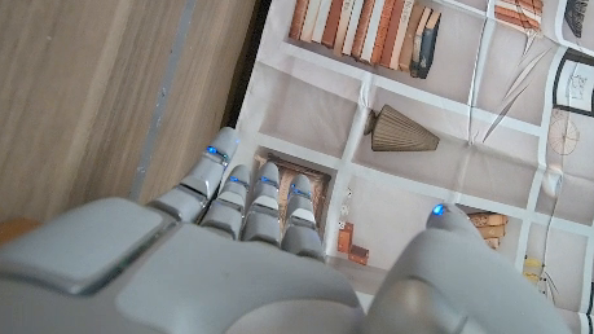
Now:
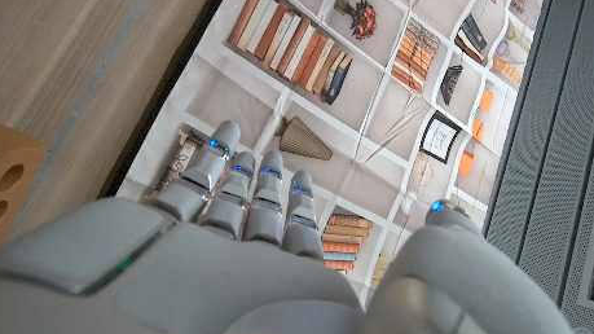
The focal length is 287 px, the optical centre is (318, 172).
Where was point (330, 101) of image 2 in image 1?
[424, 74]
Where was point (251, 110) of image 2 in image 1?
[332, 111]
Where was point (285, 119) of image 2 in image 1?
[373, 112]
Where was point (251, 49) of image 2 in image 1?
[317, 38]
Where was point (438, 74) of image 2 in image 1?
[558, 0]
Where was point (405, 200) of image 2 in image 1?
[547, 177]
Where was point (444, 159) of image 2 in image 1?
[590, 111]
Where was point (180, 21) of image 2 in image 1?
[235, 25]
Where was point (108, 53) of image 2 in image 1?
[165, 78]
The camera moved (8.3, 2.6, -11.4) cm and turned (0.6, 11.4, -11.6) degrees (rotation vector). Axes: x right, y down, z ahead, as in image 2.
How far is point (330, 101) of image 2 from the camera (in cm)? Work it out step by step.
Match in image 1: (424, 74)
Lens distortion: small, but non-square pixels can throw off triangulation
Depth by eye ≈ 65.8 cm
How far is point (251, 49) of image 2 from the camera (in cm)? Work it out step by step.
Match in image 1: (317, 38)
Lens distortion: small, but non-square pixels can throw off triangulation
Depth by eye ≈ 59.6 cm
